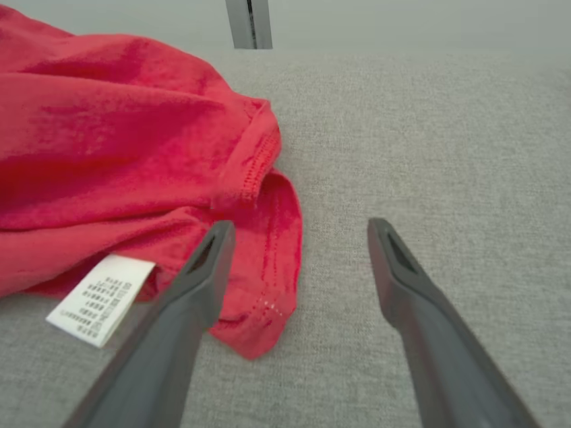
### The spot at pixel (563, 341) or the spot at pixel (378, 212): which one is farther away from the camera?
The spot at pixel (378, 212)

### From this vantage point, how far off is the spot at pixel (284, 245)? No need to be exact. Say it as you would aloud.
One hundred fifty-four millimetres

### Tell me the distance from the viewpoint to the spot at pixel (538, 276). No need to be exact. Say it as you would aloud.
One hundred forty-seven millimetres

### whats closer to the camera the spot at pixel (106, 253) or the spot at pixel (175, 354)
The spot at pixel (175, 354)

### What depth does the camera see the spot at pixel (184, 180) at? No need to be exact. Say it as you would aloud.
One hundred sixty millimetres

### How far off is the spot at pixel (563, 341) from the spot at pixel (284, 245)? No need to be exact. Say it as you would aloud.
One hundred nineteen millimetres

### If you stretched a string from the spot at pixel (538, 276) straight to the spot at pixel (106, 253), how long would it be? No need to be exact. Say it as you would aloud.
One hundred eighty-seven millimetres

### Find the real distance, not the image one, between the spot at pixel (175, 354) and the spot at pixel (378, 212). No need to be exact. Say it as you would aloud.
One hundred thirty millimetres

